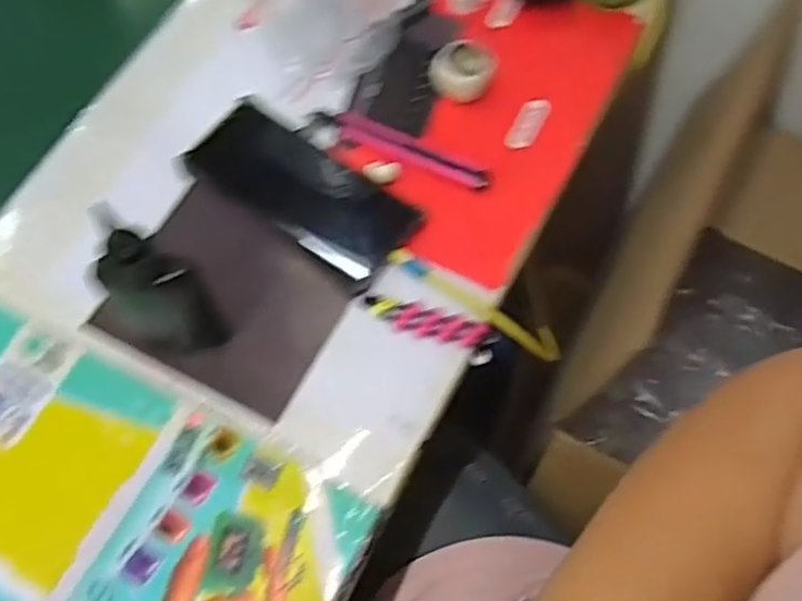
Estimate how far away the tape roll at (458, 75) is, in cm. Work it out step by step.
Opposite edges: (428, 72), (496, 72)
Real span parallel to the image plane ~ 5.1 cm
Apparent span = 496 - 428 = 68 px
Focal length ~ 700 px
Depth = focal length * real span / apparent span = 700 * 5.1 / 68 = 52.5 cm
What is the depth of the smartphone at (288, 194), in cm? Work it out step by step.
Opposite edges: (211, 129), (392, 253)
Real span parallel to the image plane ~ 15.4 cm
Apparent span = sqrt((392 - 211)**2 + (253 - 129)**2) = 219 px
Depth = focal length * real span / apparent span = 700 * 15.4 / 219 = 49.2 cm
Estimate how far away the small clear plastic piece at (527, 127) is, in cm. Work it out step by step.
Opposite edges: (543, 99), (513, 150)
Real span parallel to the image plane ~ 4.4 cm
Apparent span = sqrt((543 - 513)**2 + (150 - 99)**2) = 59 px
Depth = focal length * real span / apparent span = 700 * 4.4 / 59 = 52.2 cm
